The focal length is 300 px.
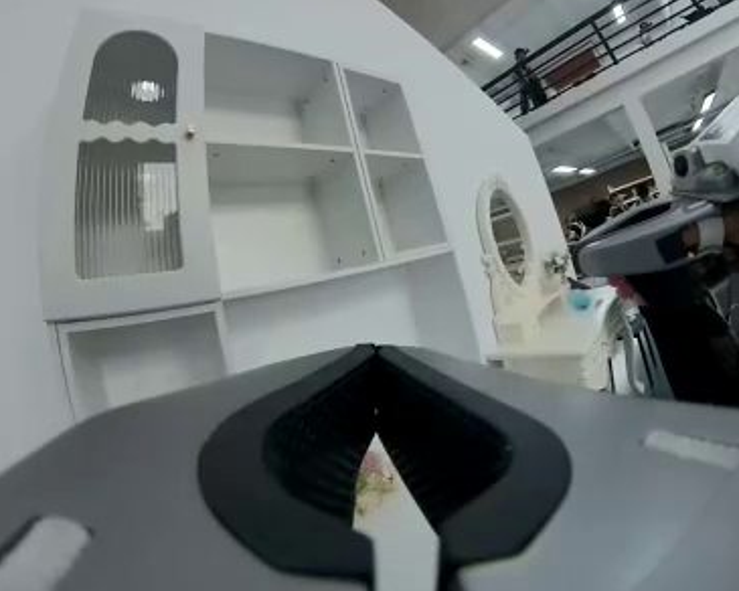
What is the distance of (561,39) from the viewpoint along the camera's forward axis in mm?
2535

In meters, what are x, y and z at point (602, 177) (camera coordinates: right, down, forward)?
(5.547, -2.443, 5.781)

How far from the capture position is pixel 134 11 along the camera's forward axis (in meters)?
0.52

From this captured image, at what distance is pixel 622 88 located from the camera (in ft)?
7.32

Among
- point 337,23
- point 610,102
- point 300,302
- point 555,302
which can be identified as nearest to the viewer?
point 300,302

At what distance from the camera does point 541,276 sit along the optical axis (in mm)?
1771

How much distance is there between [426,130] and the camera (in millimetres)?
1287

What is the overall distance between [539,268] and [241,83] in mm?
1855

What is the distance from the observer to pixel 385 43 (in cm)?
118.2

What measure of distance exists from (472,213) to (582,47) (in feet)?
11.78

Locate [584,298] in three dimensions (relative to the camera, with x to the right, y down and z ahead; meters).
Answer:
(1.143, 0.074, 1.483)

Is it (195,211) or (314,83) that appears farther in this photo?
(314,83)

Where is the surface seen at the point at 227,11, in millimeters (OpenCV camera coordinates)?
(-516, -949, 697)

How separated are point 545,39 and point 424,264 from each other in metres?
6.04

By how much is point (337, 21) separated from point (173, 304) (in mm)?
1360

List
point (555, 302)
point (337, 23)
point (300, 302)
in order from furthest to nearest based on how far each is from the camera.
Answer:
point (555, 302) → point (337, 23) → point (300, 302)

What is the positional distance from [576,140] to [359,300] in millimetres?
4384

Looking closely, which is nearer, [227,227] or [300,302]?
[227,227]

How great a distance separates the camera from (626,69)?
2.08 meters

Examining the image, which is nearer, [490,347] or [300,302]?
[300,302]

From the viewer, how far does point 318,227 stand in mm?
920

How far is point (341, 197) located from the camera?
0.82m

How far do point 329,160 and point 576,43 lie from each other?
4153 mm
